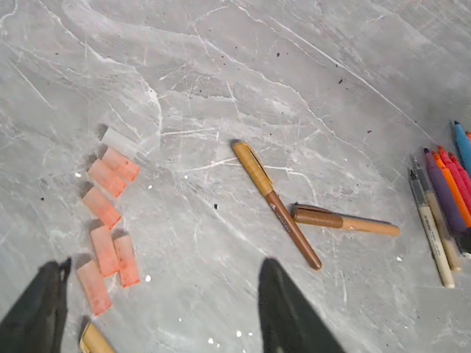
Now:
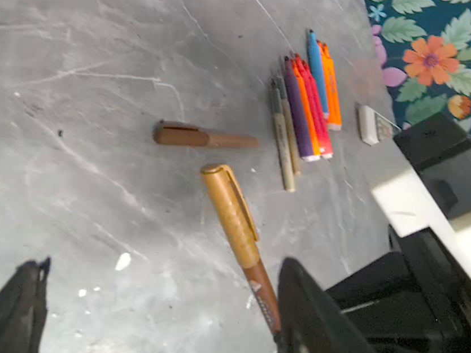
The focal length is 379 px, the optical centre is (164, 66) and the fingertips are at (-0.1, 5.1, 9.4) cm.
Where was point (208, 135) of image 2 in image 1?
[342, 219]
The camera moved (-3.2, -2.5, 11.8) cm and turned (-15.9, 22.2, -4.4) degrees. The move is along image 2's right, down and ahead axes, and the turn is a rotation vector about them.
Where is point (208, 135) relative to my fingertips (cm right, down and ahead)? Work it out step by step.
In image 1: (342, 219)
Lens distortion: small
Corrected for the turn = (342, 219) rotated by (15.9, -22.2, 4.4) degrees = (171, 103)
Parallax in x = 171 - 208 = -37 px
Pixels from centre = 171 - 164 = 7 px
Depth = (focal length * move right - pixels from centre * move ahead) / parallax = (379 * (-3.2) - 7 * 11.8) / (-37) = (-1212.8 - 82.6) / (-37) = -1295.4 / (-37) = 35.0 cm
Right of the camera ~ 4.0 cm
Down from the camera ~ 6.0 cm
From the fingertips = (right, down, depth) - fingertips = (4.0, 6.0, 35.0) - (-0.1, 5.1, 9.4) = (4.1, 0.9, 25.6) cm
Between the fingers? no
